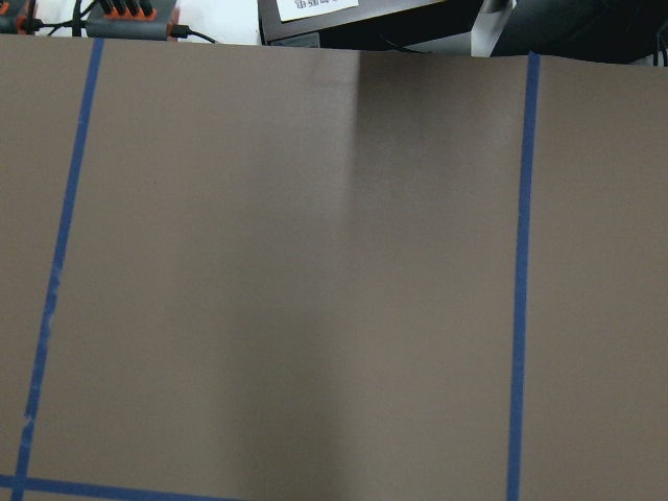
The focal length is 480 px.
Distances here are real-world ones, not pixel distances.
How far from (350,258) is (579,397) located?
21.9 centimetres

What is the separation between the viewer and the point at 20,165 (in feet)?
1.44

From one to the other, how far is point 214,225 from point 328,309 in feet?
0.41

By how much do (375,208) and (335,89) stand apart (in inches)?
4.57

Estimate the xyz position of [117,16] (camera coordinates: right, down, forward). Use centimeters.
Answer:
(-24.1, -25.8, 53.2)

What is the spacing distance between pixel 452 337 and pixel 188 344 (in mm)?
223

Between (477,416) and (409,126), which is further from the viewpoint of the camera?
(409,126)

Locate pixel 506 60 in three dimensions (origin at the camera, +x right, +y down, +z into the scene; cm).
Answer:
(15.5, -17.1, 43.6)

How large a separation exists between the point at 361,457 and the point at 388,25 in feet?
1.37

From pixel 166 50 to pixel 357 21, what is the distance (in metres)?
0.19

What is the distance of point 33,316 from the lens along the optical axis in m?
0.42

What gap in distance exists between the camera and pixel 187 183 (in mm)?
431

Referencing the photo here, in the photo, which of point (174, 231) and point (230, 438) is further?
point (174, 231)

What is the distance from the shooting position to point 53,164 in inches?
17.25

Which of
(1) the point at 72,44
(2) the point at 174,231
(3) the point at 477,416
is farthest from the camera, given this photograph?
(1) the point at 72,44

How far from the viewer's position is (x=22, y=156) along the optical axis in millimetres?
441

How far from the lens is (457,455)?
0.39m

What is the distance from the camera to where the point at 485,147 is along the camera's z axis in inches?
16.75

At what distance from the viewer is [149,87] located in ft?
1.46

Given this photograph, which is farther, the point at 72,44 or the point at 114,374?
the point at 72,44

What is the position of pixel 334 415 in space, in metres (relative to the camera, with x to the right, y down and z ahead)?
(-0.001, 0.137, 0.397)

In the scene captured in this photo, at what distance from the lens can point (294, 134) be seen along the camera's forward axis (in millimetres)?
434

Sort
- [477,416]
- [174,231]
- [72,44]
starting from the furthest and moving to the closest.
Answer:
[72,44] → [174,231] → [477,416]
